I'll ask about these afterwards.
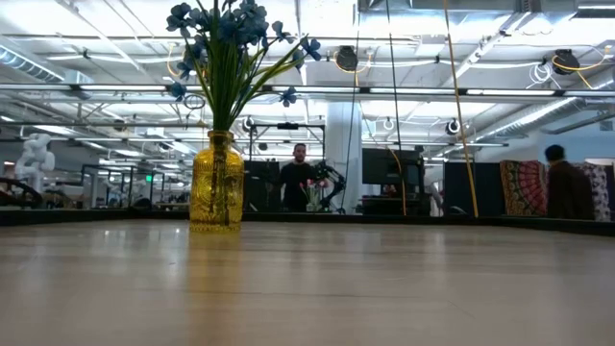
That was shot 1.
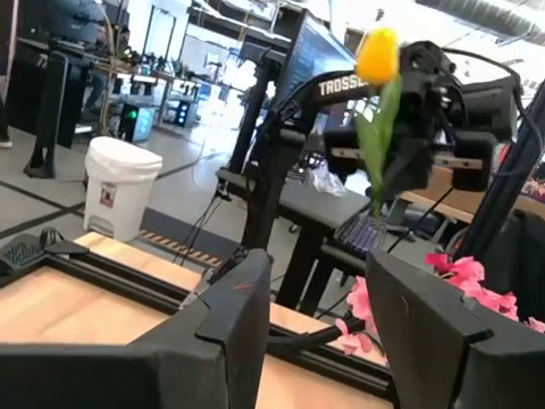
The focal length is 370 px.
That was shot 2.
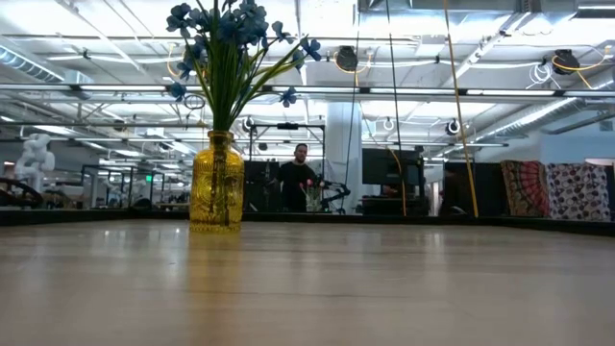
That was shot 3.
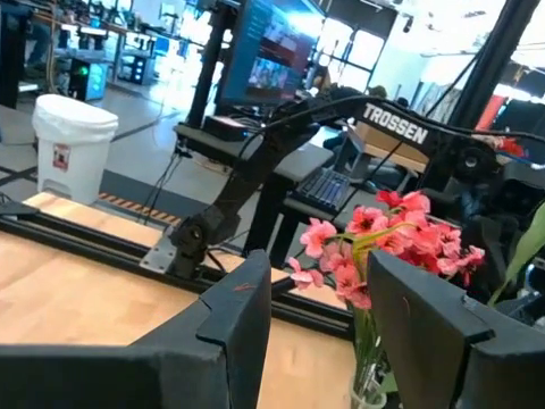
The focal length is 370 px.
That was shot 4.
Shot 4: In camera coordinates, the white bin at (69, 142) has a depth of 2.29 m.
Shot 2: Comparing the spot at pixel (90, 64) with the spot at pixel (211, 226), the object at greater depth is the spot at pixel (90, 64).
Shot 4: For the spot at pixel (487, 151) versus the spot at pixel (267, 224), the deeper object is the spot at pixel (267, 224).
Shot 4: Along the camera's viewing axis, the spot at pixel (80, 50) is 4.70 m out.
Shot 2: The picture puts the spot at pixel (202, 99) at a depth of 5.40 m.
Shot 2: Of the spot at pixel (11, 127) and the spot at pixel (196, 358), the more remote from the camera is the spot at pixel (11, 127).
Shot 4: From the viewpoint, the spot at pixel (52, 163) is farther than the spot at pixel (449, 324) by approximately 2.34 m.
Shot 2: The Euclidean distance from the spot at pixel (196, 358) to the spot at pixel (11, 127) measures 4.91 m.
